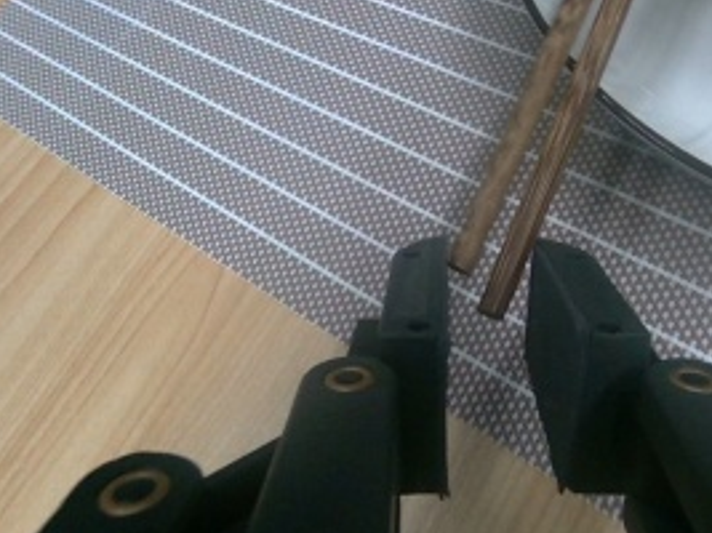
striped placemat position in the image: x=204, y=121
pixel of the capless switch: capless switch not visible
